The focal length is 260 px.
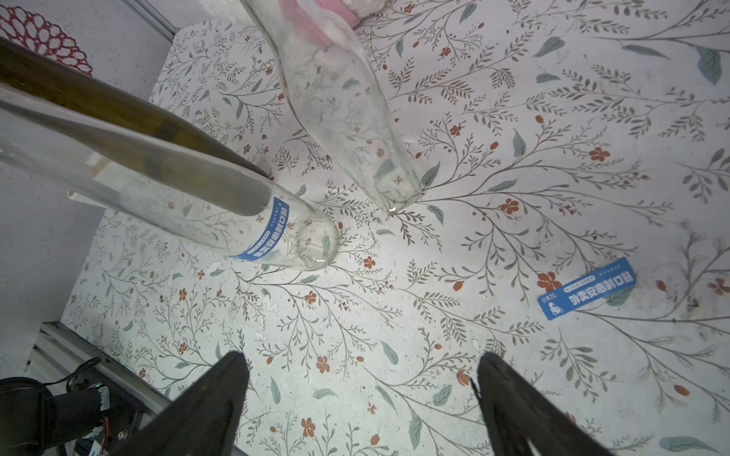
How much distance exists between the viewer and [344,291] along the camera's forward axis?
317 millimetres

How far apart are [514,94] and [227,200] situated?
324 mm

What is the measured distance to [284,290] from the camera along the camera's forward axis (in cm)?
34.9

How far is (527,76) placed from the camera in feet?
0.973

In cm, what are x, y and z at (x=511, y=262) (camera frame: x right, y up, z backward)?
(15.1, -3.7, -25.6)

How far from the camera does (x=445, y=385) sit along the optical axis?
9.92 inches

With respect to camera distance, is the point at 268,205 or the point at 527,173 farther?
the point at 527,173

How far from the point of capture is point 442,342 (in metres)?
0.262

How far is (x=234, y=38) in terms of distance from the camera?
561 mm

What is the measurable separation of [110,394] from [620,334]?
26.40 inches

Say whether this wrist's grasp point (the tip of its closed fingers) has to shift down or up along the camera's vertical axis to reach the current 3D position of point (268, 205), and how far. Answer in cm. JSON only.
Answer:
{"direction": "up", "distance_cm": 6.5}

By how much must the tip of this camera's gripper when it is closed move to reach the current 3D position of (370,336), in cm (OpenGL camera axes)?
(0.9, -7.0, -19.6)

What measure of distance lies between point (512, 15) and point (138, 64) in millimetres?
865

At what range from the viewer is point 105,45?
0.612 m

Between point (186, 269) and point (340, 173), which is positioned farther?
point (186, 269)

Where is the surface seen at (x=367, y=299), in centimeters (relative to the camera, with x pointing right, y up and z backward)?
(0.7, -8.5, -30.3)

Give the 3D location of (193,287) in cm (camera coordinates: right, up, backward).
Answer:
(-27.6, -9.8, -41.9)

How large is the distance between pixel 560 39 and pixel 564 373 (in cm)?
33.2

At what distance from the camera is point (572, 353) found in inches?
8.74

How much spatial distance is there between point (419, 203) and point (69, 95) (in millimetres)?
337

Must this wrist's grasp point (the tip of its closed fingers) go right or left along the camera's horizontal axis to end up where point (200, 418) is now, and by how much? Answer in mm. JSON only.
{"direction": "left", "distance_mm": 45}

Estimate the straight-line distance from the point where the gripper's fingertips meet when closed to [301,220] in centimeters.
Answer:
19.0

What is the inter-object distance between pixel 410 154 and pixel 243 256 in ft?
0.738

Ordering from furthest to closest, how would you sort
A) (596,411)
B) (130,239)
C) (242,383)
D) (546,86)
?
1. (130,239)
2. (546,86)
3. (596,411)
4. (242,383)

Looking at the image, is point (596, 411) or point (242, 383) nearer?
point (242, 383)

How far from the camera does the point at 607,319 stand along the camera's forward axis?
219 mm

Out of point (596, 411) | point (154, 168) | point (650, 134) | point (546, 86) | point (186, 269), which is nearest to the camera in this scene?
point (154, 168)
